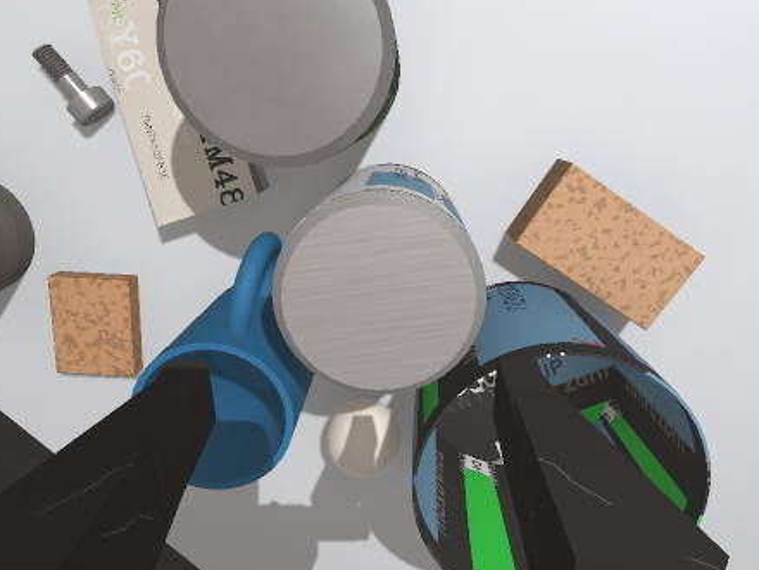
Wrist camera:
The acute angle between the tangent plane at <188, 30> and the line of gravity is 90°.
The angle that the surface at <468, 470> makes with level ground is 87°.
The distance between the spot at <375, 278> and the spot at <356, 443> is 12.9 cm.
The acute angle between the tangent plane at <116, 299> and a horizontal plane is 0°.
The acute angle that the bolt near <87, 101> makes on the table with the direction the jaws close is 52°.
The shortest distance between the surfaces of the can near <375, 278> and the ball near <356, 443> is 5.0 cm.
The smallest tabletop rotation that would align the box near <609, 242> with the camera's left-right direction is 33°.
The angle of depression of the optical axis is 73°.
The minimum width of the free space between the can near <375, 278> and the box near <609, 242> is 2.4 cm.
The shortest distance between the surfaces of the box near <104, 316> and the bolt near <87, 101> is 7.6 cm.
